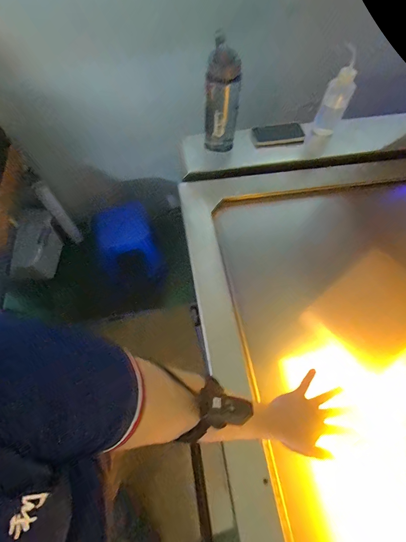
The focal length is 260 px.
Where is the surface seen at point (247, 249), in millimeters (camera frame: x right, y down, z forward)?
(183, -88, 1094)

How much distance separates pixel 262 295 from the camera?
113.1cm

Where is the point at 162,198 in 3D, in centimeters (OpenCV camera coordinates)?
(-23.0, -41.1, 149.5)

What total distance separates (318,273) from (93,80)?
3.150 feet

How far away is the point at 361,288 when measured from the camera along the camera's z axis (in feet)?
3.240

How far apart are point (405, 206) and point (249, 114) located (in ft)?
1.943

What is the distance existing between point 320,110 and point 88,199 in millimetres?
1348

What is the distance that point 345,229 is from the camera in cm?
96.8

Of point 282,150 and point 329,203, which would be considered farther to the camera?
point 329,203

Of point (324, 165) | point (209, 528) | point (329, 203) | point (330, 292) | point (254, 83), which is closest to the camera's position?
point (209, 528)

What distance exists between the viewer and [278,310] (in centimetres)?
111.8

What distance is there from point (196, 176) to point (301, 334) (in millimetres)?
745

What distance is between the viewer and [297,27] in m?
0.619

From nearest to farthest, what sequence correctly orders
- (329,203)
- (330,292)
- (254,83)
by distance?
(254,83), (329,203), (330,292)

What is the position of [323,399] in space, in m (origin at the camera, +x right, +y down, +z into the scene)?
(0.241, 0.256, 0.527)

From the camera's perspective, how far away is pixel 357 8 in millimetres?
614

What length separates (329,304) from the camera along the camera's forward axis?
104.2 cm

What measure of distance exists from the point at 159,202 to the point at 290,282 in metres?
0.856

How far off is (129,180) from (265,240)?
3.207ft

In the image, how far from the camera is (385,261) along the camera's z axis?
0.940 m

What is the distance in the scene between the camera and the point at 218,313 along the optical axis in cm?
60.4
